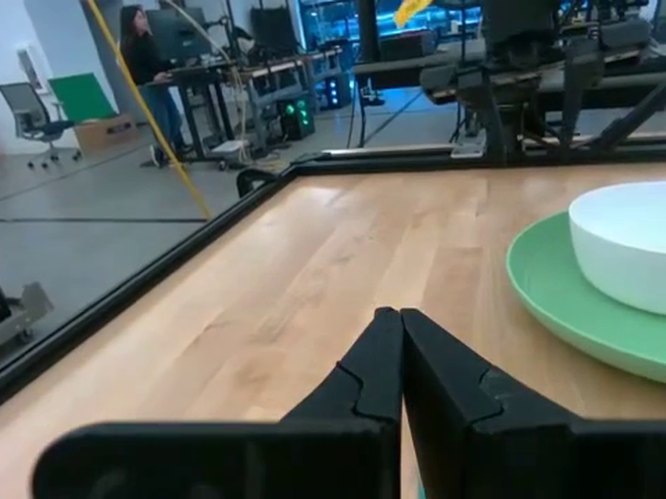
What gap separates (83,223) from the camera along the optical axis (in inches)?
142.03

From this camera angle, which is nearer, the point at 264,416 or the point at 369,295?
the point at 264,416

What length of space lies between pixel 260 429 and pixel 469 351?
0.055 m

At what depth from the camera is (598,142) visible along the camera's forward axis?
65.9 cm

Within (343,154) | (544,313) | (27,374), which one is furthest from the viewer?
(343,154)

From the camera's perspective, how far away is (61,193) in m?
4.609

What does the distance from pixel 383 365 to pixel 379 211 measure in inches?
22.00

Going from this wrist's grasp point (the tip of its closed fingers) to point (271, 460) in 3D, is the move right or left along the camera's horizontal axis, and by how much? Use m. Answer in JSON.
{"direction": "left", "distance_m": 0.022}

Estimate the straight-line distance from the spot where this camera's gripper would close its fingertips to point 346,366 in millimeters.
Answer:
37

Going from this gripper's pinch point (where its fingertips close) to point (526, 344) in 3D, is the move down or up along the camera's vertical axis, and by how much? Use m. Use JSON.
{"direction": "down", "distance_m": 0.051}

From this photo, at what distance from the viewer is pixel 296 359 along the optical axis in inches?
14.15

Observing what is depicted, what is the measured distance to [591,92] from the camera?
37.52 inches

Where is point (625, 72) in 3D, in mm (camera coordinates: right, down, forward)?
(617, -374, 905)

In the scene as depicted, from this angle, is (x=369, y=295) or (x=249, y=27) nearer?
(x=369, y=295)

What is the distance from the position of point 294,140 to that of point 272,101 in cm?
48.5

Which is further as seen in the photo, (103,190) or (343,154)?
(103,190)

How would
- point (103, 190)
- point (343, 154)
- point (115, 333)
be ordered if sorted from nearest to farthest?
point (115, 333) → point (343, 154) → point (103, 190)

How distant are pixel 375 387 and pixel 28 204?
523.1cm

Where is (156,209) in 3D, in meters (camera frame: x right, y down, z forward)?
(-1.402, -0.314, 3.668)

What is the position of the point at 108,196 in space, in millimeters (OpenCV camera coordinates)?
(-2070, -495, 4291)

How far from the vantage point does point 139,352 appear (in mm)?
407

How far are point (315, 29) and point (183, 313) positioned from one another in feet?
17.359

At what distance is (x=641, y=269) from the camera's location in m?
0.294

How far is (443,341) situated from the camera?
0.275 feet

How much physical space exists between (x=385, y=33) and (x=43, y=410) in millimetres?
1131

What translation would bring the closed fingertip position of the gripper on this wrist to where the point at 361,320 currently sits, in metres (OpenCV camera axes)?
(0.008, 0.042, 0.284)

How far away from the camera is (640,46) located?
331 millimetres
